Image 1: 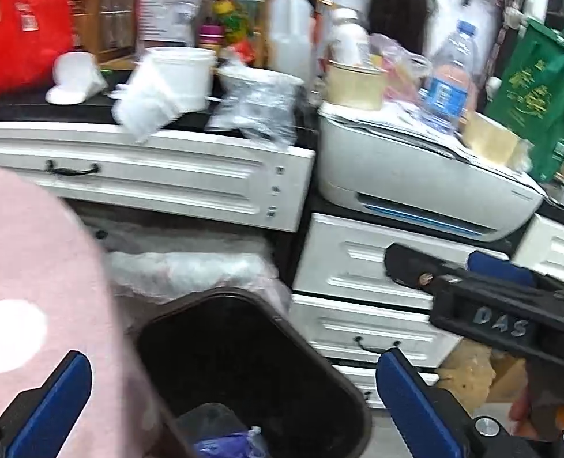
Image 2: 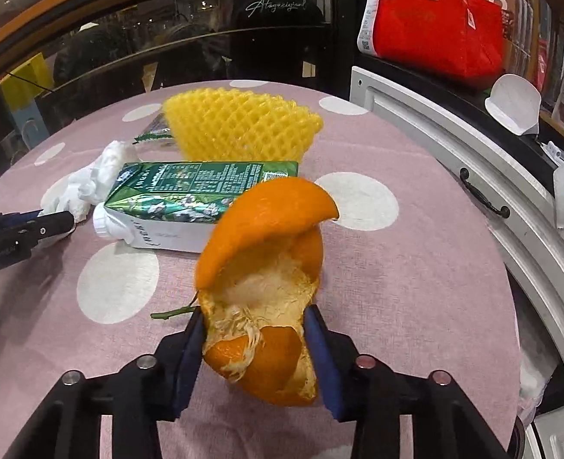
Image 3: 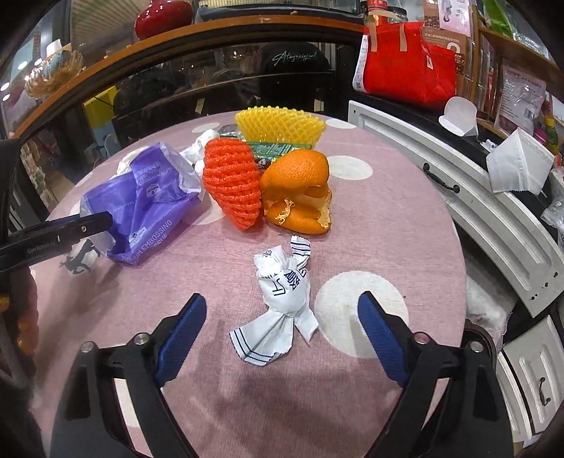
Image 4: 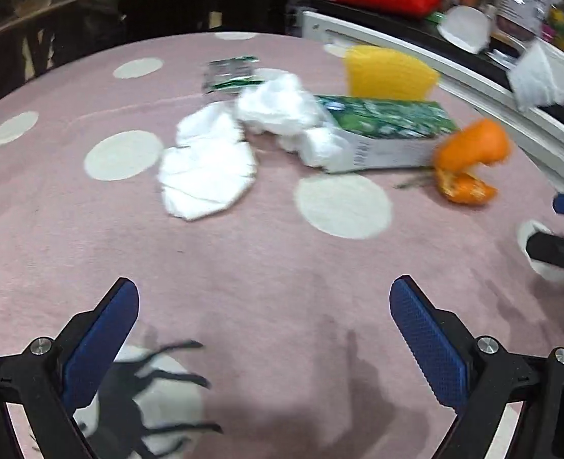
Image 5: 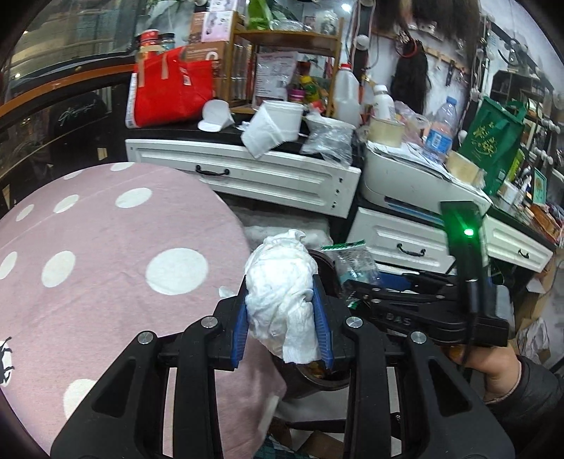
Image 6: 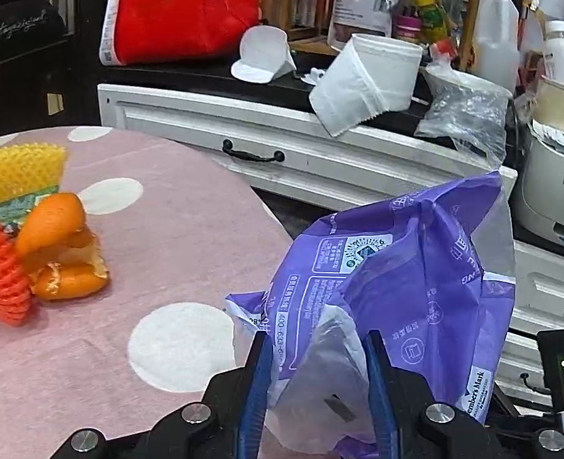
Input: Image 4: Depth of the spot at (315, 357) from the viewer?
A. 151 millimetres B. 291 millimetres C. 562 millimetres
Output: A. 151 millimetres
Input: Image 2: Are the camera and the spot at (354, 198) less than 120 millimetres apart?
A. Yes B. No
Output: B. No
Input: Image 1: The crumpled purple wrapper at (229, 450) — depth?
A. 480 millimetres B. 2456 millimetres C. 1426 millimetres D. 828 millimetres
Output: A. 480 millimetres
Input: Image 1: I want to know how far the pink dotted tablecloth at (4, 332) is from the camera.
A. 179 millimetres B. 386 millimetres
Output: A. 179 millimetres
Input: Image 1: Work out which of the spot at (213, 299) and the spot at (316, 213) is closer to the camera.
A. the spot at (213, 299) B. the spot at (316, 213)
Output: A. the spot at (213, 299)
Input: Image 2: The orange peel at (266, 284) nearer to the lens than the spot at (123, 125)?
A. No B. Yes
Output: B. Yes
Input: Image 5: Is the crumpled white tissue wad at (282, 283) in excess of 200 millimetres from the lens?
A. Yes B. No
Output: B. No
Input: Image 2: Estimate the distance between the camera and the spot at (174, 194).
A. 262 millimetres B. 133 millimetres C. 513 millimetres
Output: B. 133 millimetres
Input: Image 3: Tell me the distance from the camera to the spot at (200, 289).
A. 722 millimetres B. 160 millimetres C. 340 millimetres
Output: B. 160 millimetres
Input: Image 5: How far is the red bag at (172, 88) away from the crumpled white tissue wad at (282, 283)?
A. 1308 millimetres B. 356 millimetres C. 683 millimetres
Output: C. 683 millimetres
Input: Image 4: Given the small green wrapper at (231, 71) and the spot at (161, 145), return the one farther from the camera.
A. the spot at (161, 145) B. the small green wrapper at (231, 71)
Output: B. the small green wrapper at (231, 71)
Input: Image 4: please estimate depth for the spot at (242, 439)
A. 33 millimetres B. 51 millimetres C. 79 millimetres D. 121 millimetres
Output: D. 121 millimetres
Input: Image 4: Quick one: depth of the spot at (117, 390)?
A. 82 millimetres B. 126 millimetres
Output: B. 126 millimetres
